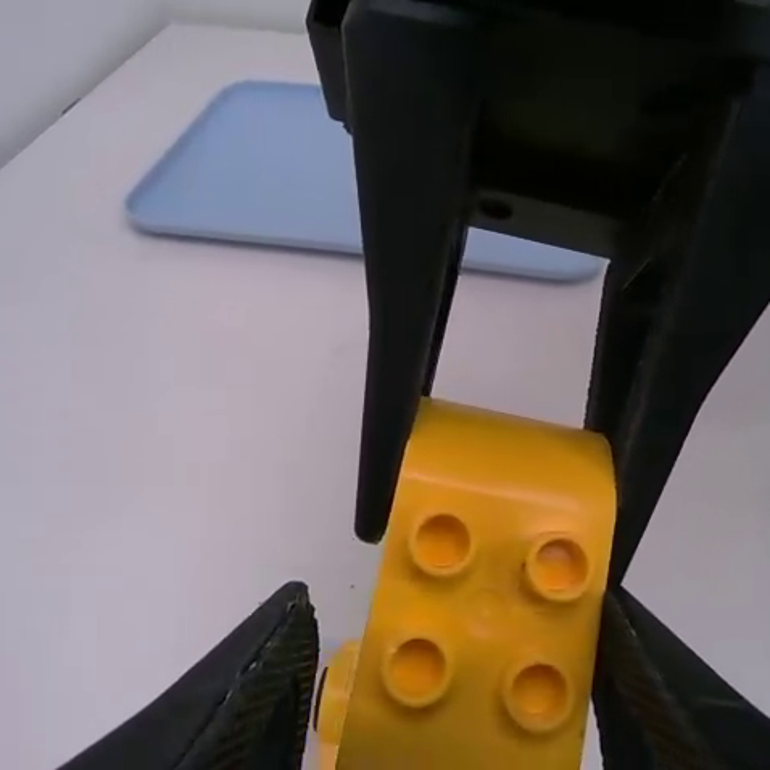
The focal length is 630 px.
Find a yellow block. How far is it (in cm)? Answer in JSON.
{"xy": [472, 677], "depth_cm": 8.2}
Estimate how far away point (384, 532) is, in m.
0.095
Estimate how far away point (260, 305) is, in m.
0.437
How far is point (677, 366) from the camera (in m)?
0.089
